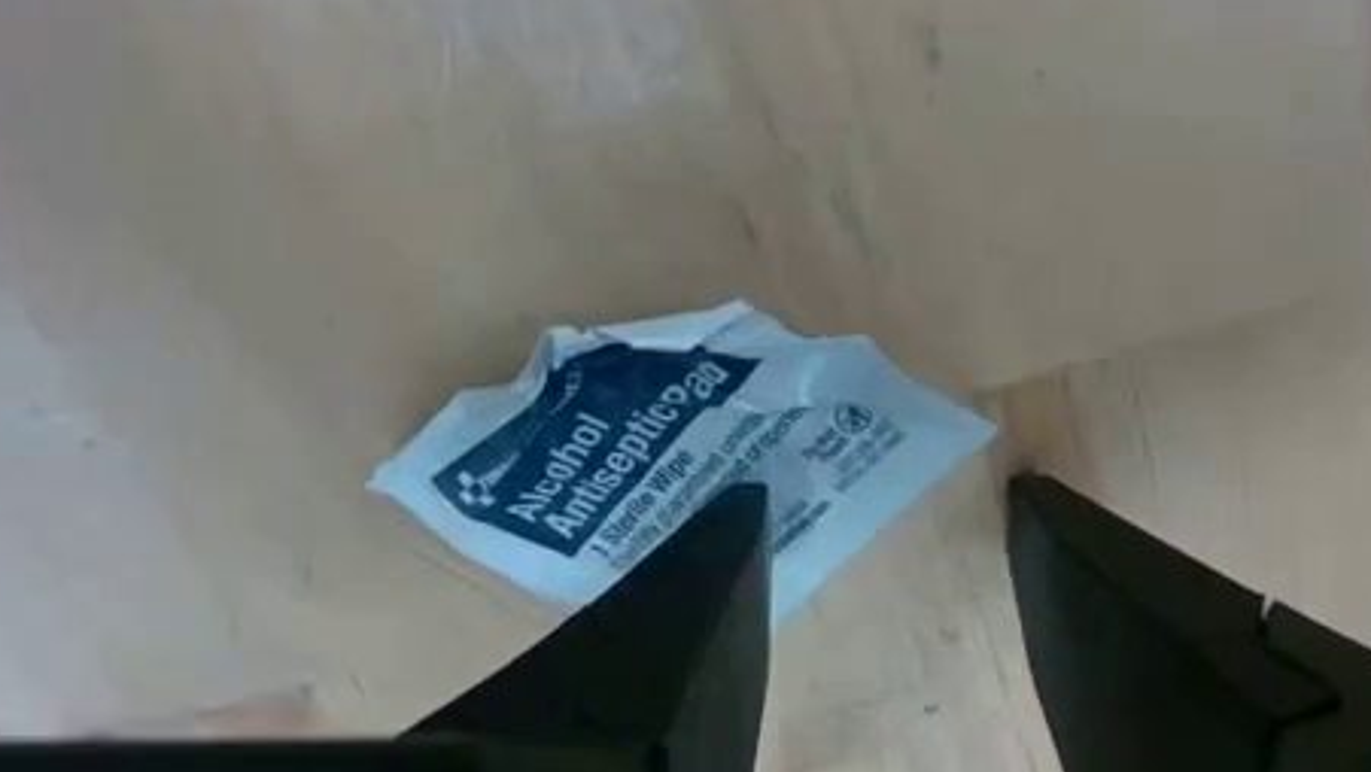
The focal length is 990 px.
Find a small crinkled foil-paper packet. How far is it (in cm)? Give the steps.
Location: (667, 457)
Edges: (419, 432), (940, 478)
Apparent size = sqrt((940 - 419)^2 + (478 - 432)^2) = 523 px
Physical size: about 4.7 cm
Distance = focal length * physical size / apparent size = 990 * 4.7 / 523 = 8.9 cm
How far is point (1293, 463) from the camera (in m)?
0.09
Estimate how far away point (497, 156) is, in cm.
7.4
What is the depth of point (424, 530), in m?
0.09
